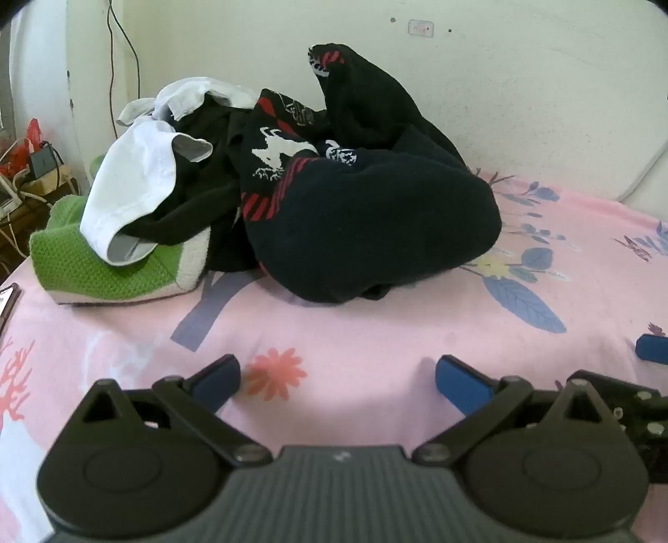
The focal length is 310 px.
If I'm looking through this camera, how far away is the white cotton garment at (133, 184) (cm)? 18.2
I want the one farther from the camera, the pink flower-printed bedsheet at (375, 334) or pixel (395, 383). pink flower-printed bedsheet at (375, 334)
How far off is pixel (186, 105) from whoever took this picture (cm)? 21.1
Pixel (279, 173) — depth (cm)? 21.9
